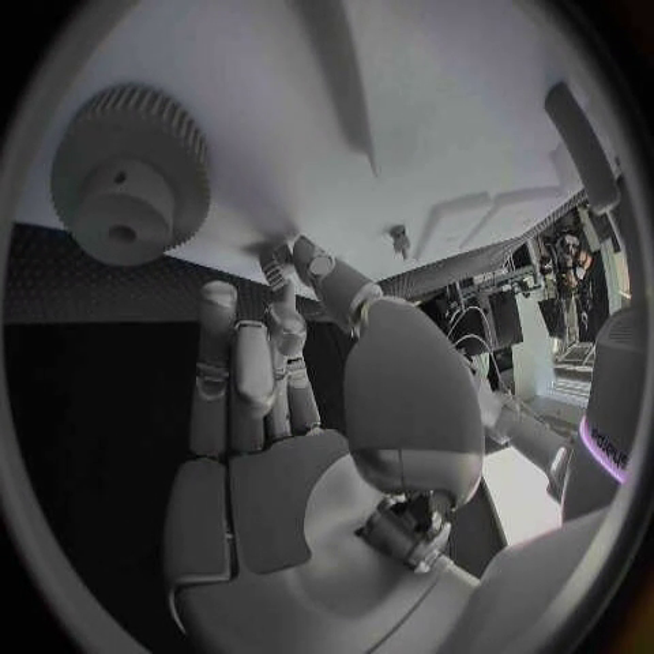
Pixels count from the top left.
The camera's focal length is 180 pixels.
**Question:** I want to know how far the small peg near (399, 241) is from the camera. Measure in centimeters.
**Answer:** Around 13.1 centimetres.

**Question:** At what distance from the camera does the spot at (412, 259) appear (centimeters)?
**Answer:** Around 22.1 centimetres.

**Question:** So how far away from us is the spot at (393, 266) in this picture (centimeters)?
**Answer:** Around 23.3 centimetres.

